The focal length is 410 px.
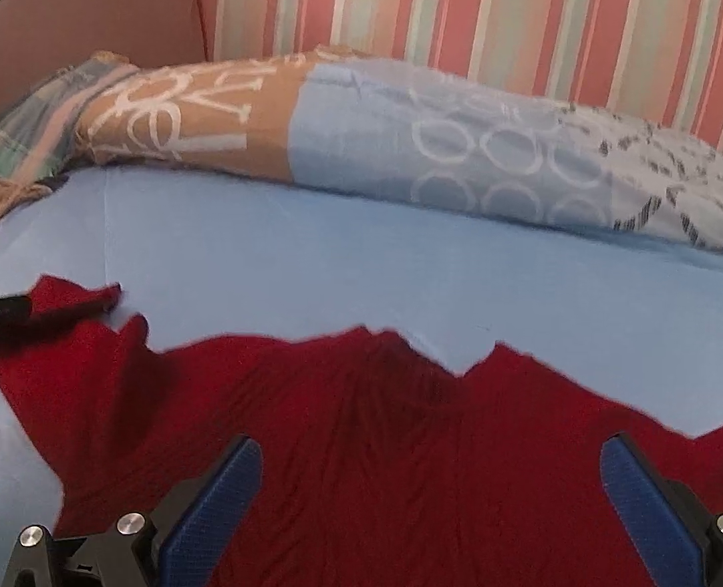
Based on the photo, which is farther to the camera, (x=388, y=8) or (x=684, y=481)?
(x=388, y=8)

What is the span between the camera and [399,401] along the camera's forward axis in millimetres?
256

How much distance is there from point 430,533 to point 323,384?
111 millimetres

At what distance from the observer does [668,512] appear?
0.196 feet

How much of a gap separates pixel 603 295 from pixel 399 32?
1.318m

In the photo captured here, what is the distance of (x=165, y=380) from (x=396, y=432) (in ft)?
0.571

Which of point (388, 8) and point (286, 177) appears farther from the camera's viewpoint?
point (388, 8)

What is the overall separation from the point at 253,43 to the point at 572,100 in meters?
1.271

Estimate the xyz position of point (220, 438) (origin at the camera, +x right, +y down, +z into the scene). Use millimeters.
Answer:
(-89, 86, 231)

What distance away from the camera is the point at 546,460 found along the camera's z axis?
9.01 inches

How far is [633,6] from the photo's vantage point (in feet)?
3.223

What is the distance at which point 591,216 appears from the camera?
1.750 ft

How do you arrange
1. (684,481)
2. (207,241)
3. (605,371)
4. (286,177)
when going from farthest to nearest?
(286,177) → (207,241) → (605,371) → (684,481)

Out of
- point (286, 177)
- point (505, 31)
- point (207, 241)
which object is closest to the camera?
point (207, 241)

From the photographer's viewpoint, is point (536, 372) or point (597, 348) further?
point (597, 348)

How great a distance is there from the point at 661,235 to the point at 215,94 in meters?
0.781

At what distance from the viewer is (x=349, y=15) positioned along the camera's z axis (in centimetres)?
130.6

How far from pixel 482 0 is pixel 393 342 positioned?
1.454m

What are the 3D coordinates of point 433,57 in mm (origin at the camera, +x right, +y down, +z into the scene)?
(230, -876, 1327)

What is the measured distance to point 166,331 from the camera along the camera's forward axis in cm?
34.4

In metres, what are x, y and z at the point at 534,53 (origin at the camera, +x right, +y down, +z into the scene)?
(0.581, -0.888, 1.214)

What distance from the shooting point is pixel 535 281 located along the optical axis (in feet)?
1.441

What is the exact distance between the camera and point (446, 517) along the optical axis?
199 millimetres
